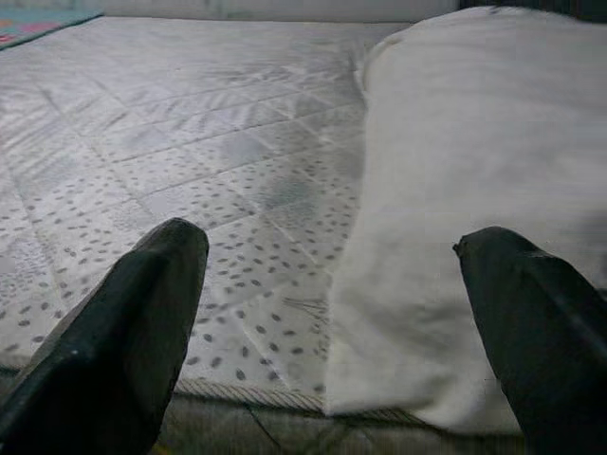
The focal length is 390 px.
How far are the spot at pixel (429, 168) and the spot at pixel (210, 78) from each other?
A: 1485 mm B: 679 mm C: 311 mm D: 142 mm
B: 679 mm
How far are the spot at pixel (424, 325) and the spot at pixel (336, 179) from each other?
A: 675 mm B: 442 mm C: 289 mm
C: 289 mm
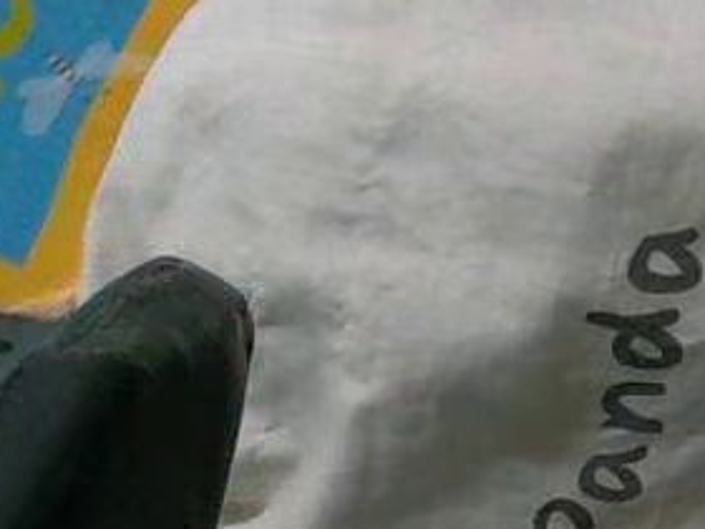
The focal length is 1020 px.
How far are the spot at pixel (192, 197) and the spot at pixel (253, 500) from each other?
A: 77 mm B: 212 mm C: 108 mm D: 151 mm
A: 77 mm
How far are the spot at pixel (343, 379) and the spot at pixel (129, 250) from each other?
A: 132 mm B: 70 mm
B: 70 mm
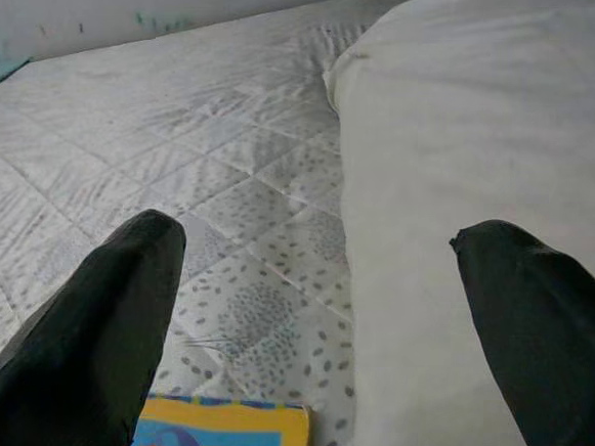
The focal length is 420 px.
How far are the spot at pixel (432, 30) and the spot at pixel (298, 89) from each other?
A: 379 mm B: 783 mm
A: 379 mm
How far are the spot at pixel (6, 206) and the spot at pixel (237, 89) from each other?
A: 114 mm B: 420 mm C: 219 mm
B: 420 mm
